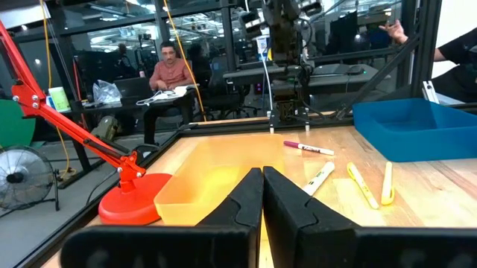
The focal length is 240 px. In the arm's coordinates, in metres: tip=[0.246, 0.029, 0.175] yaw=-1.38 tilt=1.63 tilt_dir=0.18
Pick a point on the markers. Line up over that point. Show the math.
Markers: pixel (319, 177)
Spot straight below the gripper: below the image
Offset right in the image ≈ 0.116 m
Offset up in the image ≈ 0.297 m
Image right, in the arm's axes = (cos(yaw), sin(yaw)) = (cos(-1.38), sin(-1.38)) = (0.190, -0.982)
Image up, in the arm's axes = (-sin(yaw), cos(yaw)) = (0.982, 0.190)
Move = offset right * image right + offset up * image up = 0.116 * (0.190, -0.982) + 0.297 * (0.982, 0.190) = (0.314, -0.057) m
Goal = tip + move = (0.246, 0.029) + (0.314, -0.057) = (0.560, -0.028) m
Length of the move = sqrt(0.314^2 + (-0.057)^2) = 0.319 m
Lined up to begin with (within 0.02 m)? 0.319 >= 0.02, so no
